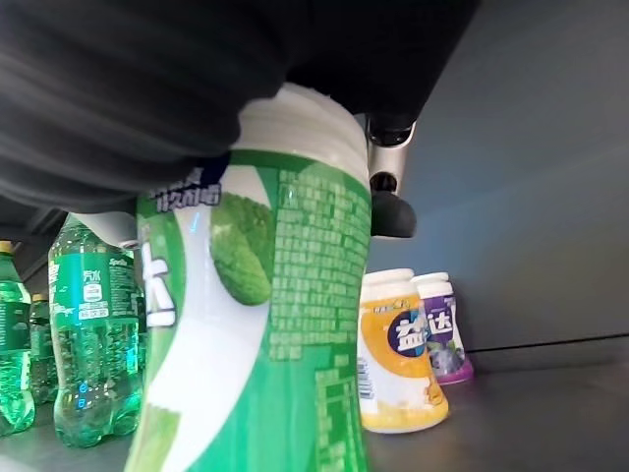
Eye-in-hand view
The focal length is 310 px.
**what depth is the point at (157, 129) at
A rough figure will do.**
around 2 inches

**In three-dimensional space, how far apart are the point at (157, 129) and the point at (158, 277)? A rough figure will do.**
around 1 inch

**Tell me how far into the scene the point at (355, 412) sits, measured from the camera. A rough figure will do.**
around 3 inches

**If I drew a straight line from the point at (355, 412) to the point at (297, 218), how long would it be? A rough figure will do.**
around 2 inches

